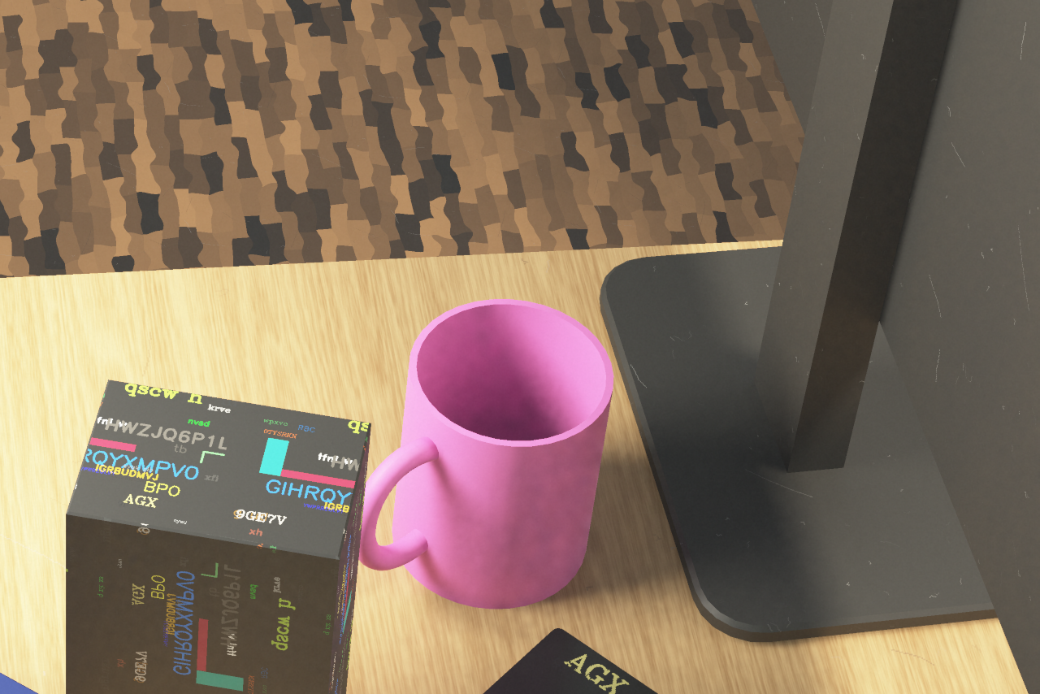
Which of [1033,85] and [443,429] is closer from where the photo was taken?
[1033,85]

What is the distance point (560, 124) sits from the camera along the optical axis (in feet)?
9.655

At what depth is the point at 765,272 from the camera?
59.22 inches

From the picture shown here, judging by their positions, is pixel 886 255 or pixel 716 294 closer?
pixel 886 255

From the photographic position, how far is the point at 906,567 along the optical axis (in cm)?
138.8

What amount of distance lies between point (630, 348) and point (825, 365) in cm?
11.7

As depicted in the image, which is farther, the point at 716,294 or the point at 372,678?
the point at 716,294

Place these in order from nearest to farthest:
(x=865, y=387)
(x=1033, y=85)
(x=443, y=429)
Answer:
(x=1033, y=85) → (x=443, y=429) → (x=865, y=387)

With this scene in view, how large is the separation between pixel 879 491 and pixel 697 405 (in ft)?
0.286

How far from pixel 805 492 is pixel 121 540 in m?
0.364

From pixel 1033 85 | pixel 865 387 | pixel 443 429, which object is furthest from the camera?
pixel 865 387

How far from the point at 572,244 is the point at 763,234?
0.547 feet

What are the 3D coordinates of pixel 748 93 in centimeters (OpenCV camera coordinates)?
(20.4, -22.7, 299.7)

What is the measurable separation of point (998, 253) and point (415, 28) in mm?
1826

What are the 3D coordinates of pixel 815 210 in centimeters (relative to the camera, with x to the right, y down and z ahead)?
(11.9, -5.5, 135.0)

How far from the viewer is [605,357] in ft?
4.376

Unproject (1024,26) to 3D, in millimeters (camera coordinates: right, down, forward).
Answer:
(178, -113, 1183)

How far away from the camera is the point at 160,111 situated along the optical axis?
9.530 ft

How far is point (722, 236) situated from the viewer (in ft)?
9.387

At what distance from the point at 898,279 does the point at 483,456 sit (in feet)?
0.601

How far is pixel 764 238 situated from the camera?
2865 mm

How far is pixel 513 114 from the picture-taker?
294.7 cm

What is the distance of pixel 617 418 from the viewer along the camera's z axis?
1.446 metres
